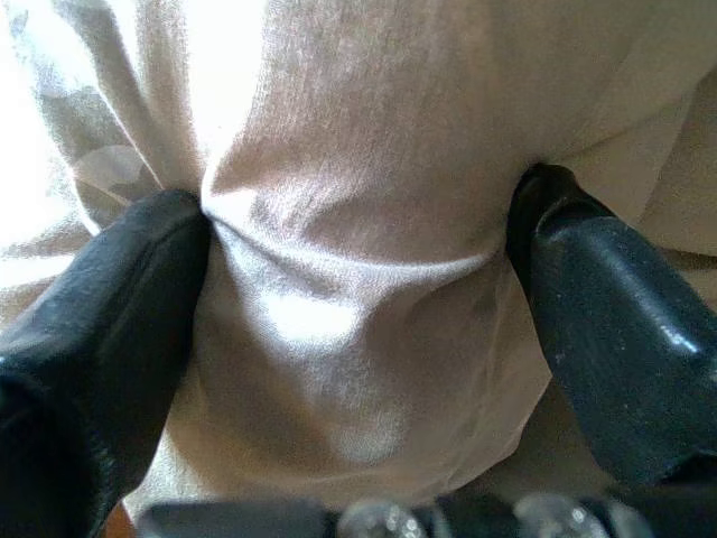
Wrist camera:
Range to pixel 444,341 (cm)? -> 8.7 cm.
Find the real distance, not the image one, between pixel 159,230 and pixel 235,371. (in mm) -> 30 mm.
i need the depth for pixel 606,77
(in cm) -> 8.1 cm.
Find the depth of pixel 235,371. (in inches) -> 3.3 in.
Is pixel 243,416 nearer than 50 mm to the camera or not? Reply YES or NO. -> NO.
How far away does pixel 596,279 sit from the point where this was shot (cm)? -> 6.6 cm.
